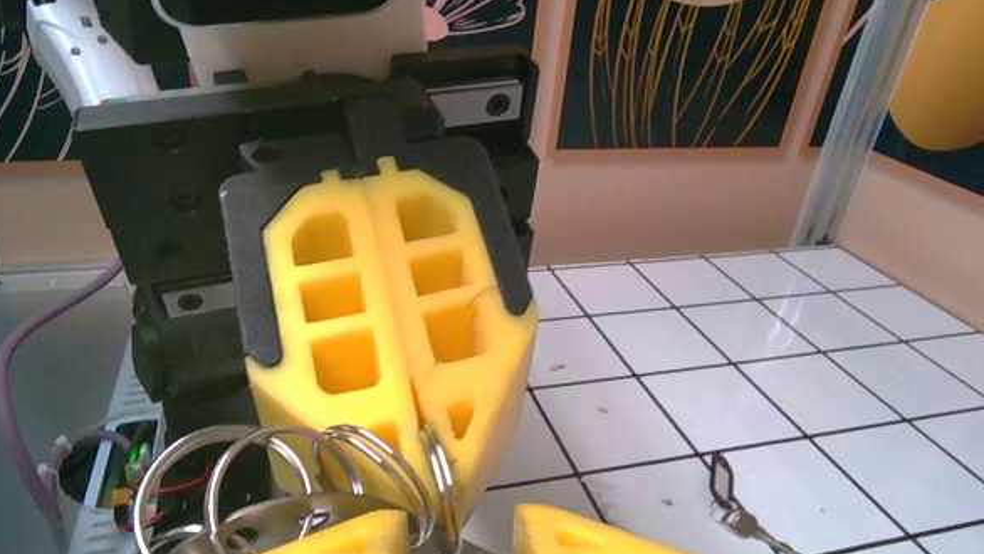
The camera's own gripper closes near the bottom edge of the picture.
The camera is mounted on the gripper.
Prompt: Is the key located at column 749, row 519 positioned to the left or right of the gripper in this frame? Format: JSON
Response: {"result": "right"}

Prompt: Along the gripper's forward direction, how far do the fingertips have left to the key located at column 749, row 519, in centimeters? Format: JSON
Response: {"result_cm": 26.5}

